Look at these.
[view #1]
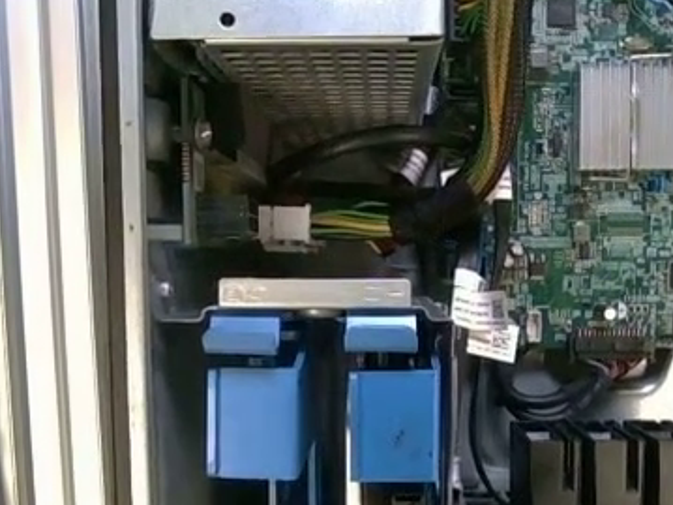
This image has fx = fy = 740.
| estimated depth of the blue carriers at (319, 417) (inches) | 7.8 |
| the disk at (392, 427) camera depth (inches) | 6.6 |
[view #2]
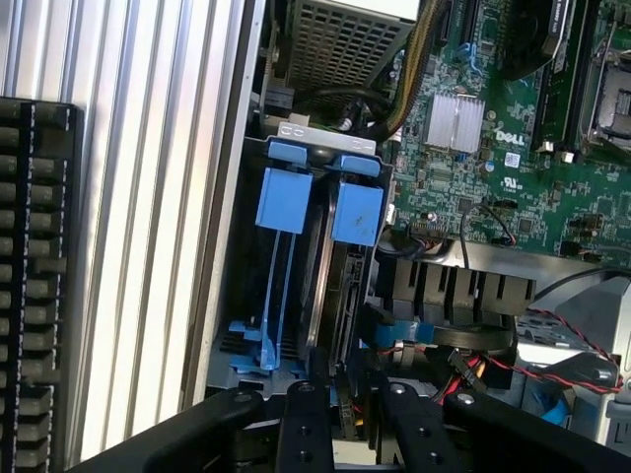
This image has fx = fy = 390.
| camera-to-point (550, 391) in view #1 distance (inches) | 12.1 |
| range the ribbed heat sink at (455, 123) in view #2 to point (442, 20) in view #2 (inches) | 3.3 |
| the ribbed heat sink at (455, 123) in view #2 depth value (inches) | 12.3 |
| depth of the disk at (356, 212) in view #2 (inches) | 6.9 |
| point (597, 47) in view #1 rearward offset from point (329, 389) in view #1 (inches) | 4.0 |
